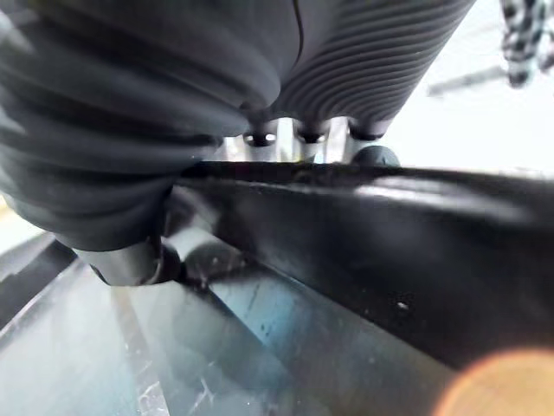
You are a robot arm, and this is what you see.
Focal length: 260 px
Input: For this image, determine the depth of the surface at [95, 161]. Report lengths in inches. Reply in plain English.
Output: Depth: 2.2 inches.
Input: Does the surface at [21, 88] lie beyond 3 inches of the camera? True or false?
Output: false
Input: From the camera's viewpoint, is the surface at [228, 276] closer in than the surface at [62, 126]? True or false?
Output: false
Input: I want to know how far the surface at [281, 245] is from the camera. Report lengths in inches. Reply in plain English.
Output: It's about 2.8 inches away.
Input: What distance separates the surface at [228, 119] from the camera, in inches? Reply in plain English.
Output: The depth is 2.7 inches.
